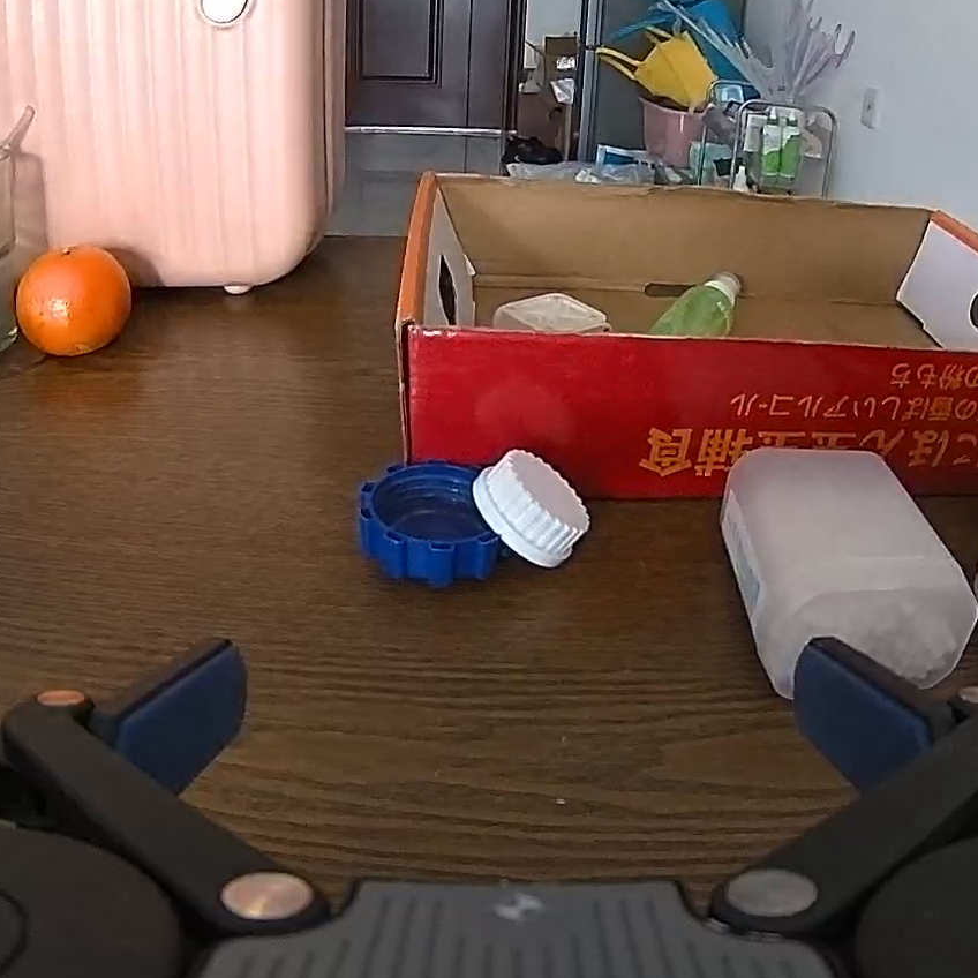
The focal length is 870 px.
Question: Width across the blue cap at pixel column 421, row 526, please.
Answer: 43 mm.

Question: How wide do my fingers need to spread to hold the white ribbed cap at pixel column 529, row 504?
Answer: 38 mm.

